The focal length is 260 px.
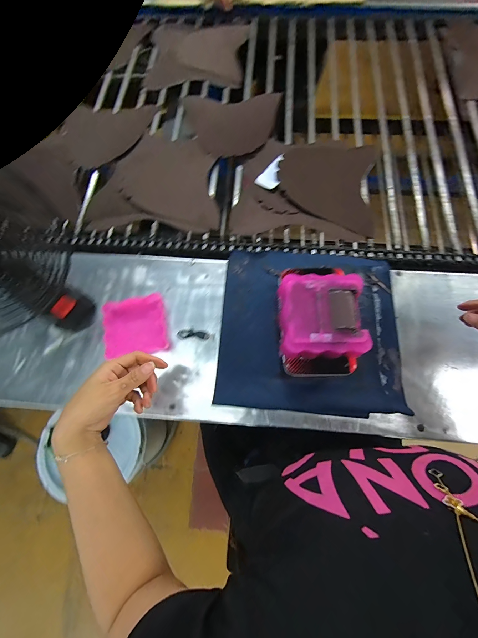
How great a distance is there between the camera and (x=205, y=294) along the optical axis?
492 millimetres

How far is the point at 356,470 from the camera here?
23.3cm

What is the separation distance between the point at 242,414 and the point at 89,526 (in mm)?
232

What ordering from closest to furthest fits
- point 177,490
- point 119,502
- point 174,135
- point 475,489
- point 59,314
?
point 475,489 → point 119,502 → point 59,314 → point 174,135 → point 177,490

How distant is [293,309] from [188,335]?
0.21 m

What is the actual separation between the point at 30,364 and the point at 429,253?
77.5 centimetres

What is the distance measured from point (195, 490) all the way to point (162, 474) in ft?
0.51

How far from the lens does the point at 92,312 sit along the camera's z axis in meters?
0.47

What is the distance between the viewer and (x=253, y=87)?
690mm

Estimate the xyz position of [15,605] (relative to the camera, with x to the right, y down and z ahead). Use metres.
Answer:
(-0.938, 1.204, 1.082)

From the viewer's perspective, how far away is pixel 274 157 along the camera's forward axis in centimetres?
59.5

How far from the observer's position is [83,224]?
572 millimetres

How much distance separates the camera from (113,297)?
485mm

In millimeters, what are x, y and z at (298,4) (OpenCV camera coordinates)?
(176, -927, 760)

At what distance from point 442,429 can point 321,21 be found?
1102 millimetres

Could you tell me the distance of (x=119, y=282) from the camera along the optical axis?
498 mm

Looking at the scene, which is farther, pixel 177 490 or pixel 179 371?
pixel 177 490

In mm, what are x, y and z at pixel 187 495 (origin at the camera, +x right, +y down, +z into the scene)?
(-216, 731, 1069)

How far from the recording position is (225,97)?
677 mm

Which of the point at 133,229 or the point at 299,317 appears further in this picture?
the point at 133,229

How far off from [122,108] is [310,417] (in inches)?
35.12

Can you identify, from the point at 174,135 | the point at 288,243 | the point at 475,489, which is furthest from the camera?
the point at 174,135
